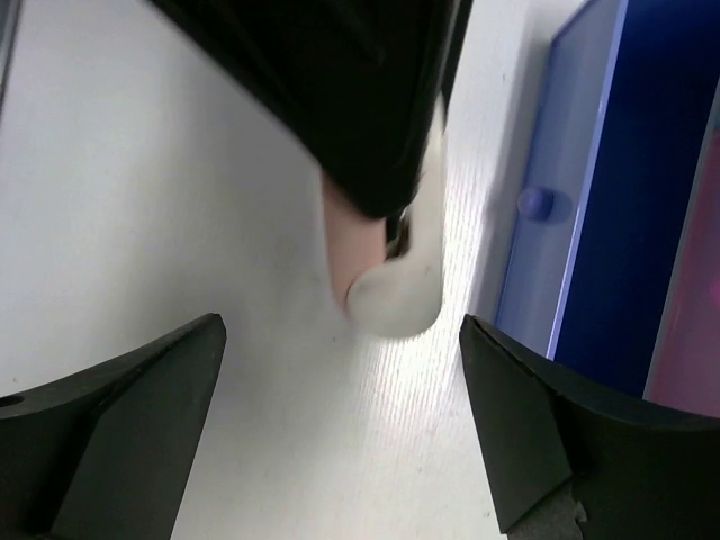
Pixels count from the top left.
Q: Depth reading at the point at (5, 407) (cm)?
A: 7.4
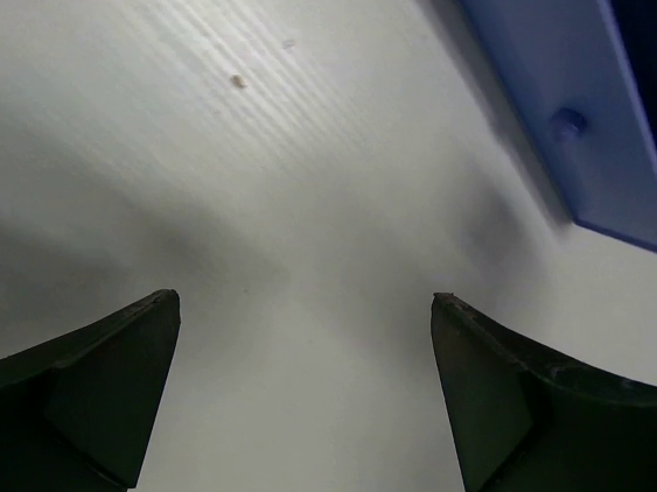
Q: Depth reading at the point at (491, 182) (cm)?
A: 29.4
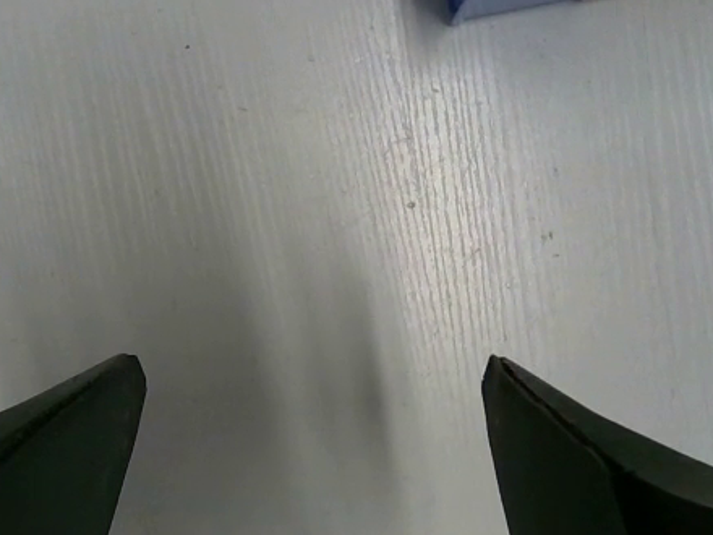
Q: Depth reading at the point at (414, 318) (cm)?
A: 24.3
